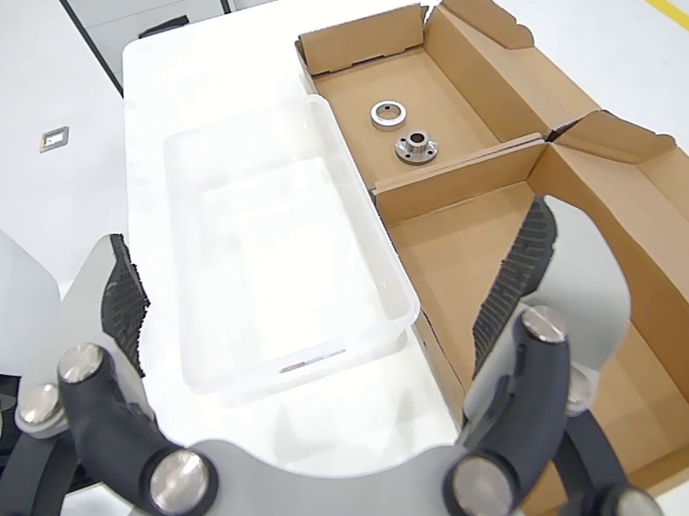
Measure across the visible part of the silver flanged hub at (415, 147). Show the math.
Actual size ~ 5.4 cm
Edge pixels: (396, 154), (435, 141)
Size in pixels = sqrt((435 - 396)**2 + (154 - 141)**2) = 41 px
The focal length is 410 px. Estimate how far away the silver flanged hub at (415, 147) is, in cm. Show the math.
Depth = focal length * actual size / size in pixels = 410 * 5.4 / 41 = 54.0 cm
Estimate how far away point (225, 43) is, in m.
0.733
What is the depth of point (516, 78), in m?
0.564
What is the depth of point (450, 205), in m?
0.489
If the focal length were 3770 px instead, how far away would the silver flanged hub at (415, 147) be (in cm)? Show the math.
Depth = focal length * actual size / size in pixels = 3770 * 5.4 / 41 = 496.5 cm
